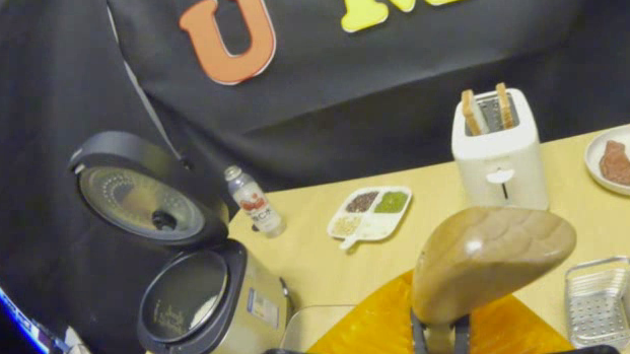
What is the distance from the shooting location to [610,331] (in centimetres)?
20.0

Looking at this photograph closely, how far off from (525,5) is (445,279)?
29.52 inches

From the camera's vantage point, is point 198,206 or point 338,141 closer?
point 198,206

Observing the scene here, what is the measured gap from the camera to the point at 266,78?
2.844 feet

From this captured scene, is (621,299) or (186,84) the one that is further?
(186,84)

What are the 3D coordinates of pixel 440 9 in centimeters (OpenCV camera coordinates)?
(25.7, -43.0, 60.3)

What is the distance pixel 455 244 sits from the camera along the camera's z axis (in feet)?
0.229

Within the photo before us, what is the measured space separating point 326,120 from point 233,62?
337mm

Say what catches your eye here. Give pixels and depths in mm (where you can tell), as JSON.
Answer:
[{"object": "white toaster", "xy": [500, 152], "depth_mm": 381}, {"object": "small bottle", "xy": [254, 200], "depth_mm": 725}, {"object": "open cooker", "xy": [208, 304]}, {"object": "wooden spoon", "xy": [492, 257], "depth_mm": 62}, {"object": "divided seasoning dish", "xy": [370, 213], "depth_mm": 656}, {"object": "clear rice container", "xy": [315, 325]}]

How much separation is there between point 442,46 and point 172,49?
2.711ft

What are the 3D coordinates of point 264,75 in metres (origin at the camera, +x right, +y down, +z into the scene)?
(-0.156, -0.306, 0.865)

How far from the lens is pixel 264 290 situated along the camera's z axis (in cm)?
45.1

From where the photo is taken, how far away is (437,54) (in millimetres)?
662

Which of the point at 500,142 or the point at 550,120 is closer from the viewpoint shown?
the point at 500,142

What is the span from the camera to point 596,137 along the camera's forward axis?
43.8cm

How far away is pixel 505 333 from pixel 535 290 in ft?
1.150

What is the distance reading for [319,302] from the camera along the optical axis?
52.8 cm

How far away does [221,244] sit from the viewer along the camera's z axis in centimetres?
50.6
